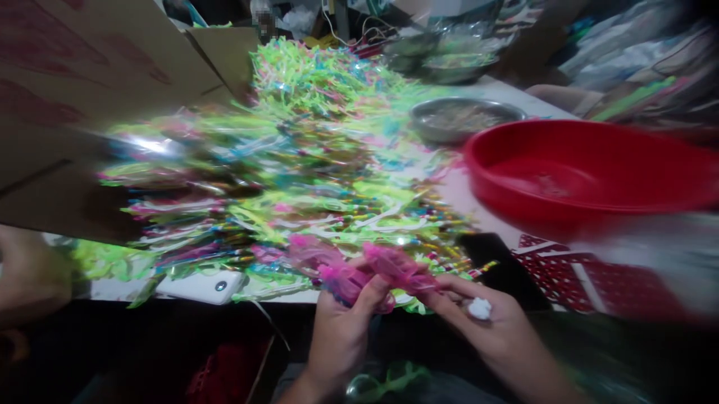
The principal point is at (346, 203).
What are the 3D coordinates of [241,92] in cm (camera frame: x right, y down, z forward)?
(-45.1, -62.9, 76.1)

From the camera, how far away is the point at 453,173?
517mm

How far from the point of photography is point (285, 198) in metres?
0.312

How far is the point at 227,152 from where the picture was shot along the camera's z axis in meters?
0.308

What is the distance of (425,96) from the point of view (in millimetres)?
871

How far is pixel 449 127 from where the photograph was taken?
58.9cm

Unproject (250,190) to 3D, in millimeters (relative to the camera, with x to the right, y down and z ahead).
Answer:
(-193, -35, 355)

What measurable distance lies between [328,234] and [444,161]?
1.525 ft

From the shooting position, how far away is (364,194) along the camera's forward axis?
0.343m

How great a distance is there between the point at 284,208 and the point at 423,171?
41.9 cm

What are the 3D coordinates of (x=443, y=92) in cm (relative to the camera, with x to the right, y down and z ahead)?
(50.3, -76.5, 92.5)

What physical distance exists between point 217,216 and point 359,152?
1.384 ft

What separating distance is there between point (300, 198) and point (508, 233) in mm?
435

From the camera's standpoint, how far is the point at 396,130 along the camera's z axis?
0.706m

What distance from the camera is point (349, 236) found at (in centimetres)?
31.2

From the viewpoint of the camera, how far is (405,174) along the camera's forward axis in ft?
1.707

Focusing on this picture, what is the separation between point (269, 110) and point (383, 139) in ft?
1.698

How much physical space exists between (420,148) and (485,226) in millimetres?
393
